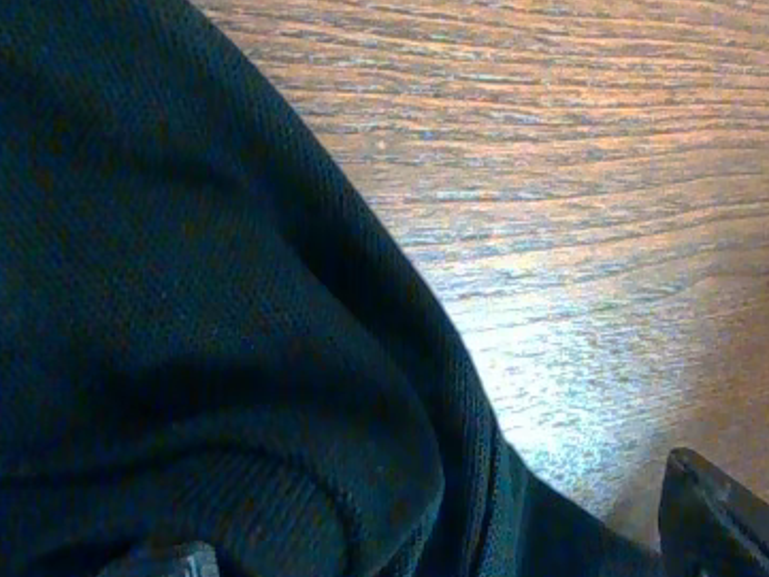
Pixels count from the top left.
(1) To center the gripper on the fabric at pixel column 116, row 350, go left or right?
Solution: Left.
